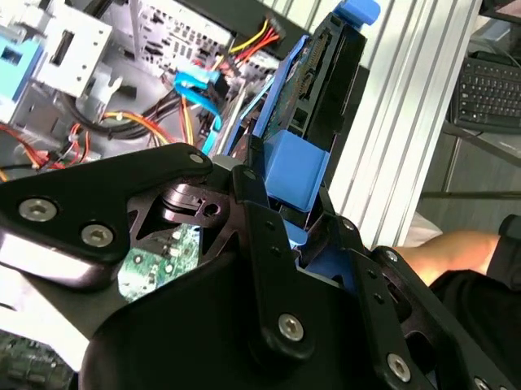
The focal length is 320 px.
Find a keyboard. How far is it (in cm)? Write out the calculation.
Pixel: (488, 88)
Edges: (484, 132), (489, 60)
Span in the image = √((489 − 484)² + (132 − 60)²) = 72 px
Physical span ≈ 15.9 cm
Depth = focal length × physical span ÷ span in the image = 320 × 15.9 ÷ 72 = 70.7 cm
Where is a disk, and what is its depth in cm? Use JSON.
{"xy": [295, 167], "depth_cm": 14.3}
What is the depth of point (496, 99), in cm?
72.8
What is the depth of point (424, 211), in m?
1.726
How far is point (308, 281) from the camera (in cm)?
8.9
